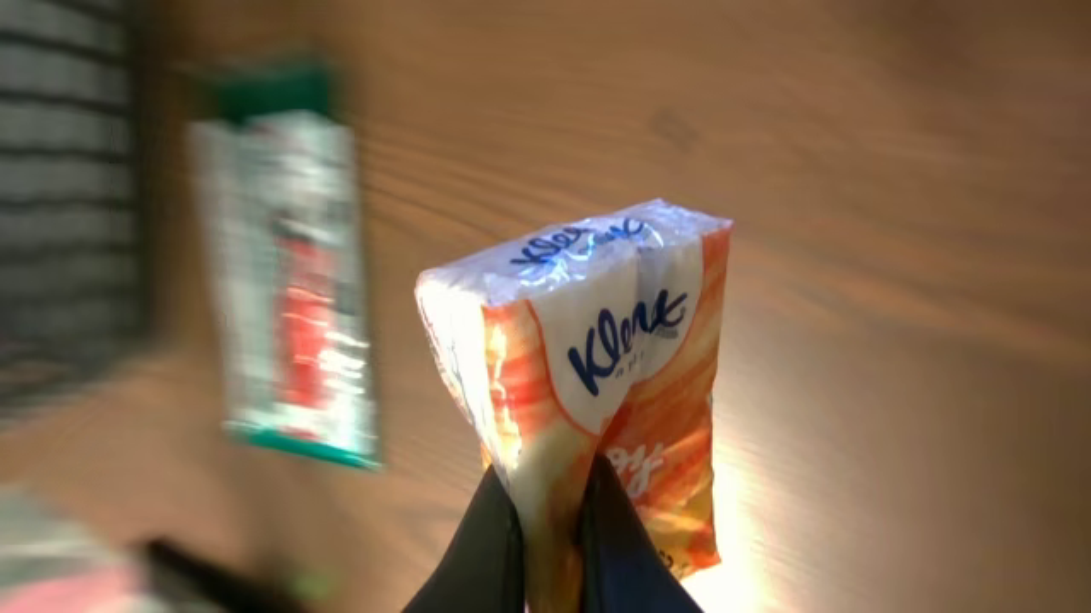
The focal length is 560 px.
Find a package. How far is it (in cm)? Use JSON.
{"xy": [275, 145], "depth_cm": 37.3}
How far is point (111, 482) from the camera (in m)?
0.57
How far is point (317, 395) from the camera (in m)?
0.41
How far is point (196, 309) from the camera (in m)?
0.45
